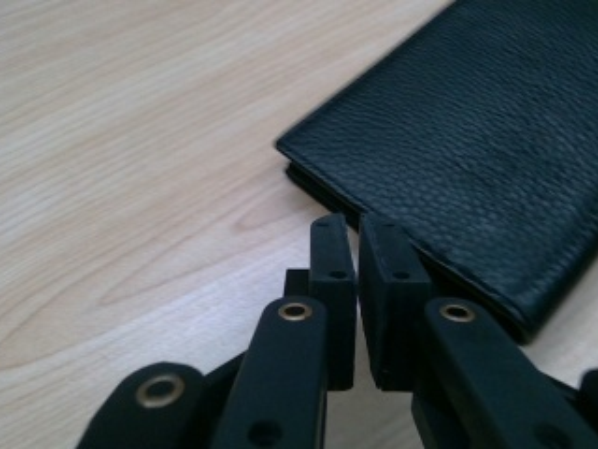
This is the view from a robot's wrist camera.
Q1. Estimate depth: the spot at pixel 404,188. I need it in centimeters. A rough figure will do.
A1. Looks like 11 cm.

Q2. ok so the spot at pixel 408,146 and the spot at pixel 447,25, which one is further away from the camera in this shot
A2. I think the spot at pixel 447,25.

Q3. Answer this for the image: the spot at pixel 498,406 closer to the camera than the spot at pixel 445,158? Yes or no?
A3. Yes.

